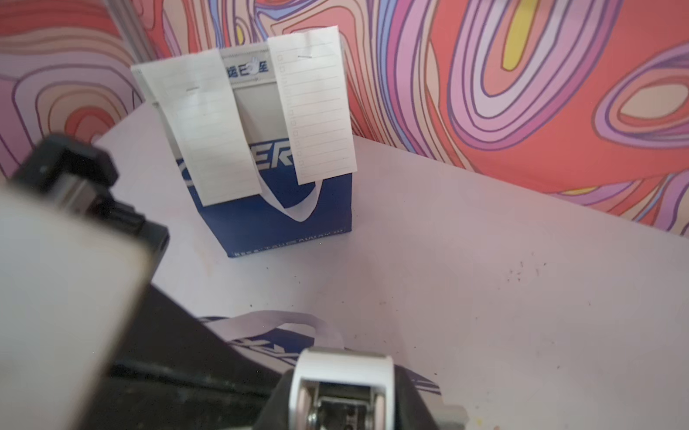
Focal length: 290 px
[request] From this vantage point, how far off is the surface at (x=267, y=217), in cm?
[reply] Roughly 39.9 centimeters from the viewpoint.
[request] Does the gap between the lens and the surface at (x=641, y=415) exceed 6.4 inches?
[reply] yes
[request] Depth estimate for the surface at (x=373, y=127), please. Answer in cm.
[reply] 61.6 centimeters.
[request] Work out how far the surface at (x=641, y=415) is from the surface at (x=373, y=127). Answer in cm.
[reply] About 56.5 centimeters.
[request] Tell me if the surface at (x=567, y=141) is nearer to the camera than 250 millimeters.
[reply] no
